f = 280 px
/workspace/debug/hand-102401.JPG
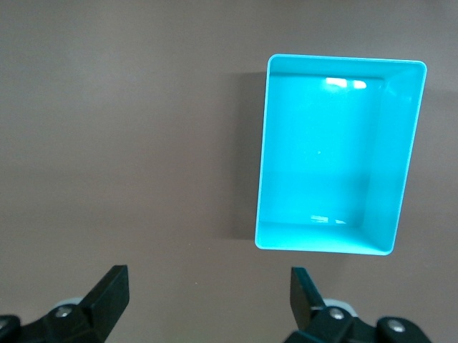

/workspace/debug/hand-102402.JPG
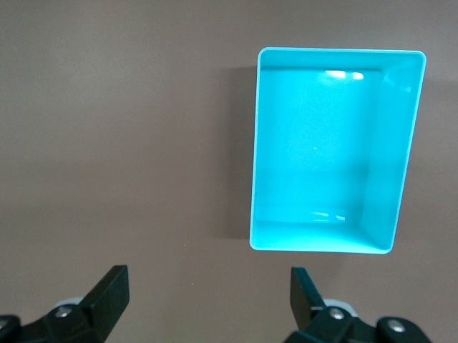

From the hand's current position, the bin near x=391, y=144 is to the right.
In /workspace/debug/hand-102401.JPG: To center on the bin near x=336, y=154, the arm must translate right.
